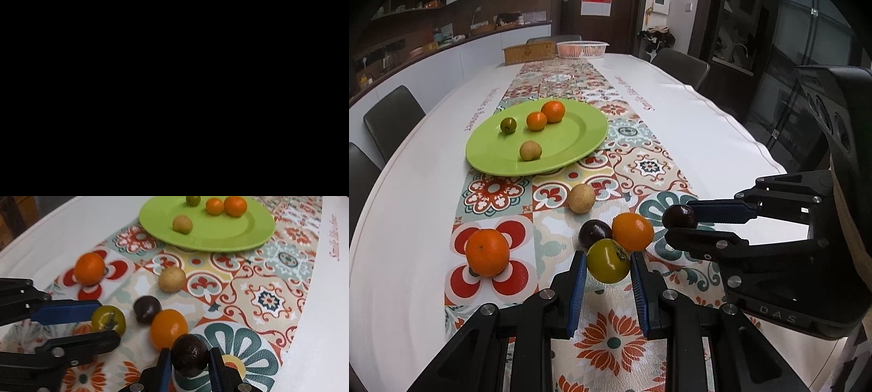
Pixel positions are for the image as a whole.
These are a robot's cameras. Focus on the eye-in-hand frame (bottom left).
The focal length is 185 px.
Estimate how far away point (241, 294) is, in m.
0.199
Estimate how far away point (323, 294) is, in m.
0.204
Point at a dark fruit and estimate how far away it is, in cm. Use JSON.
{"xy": [189, 355], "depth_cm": 11.2}
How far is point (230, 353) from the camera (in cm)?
16.1
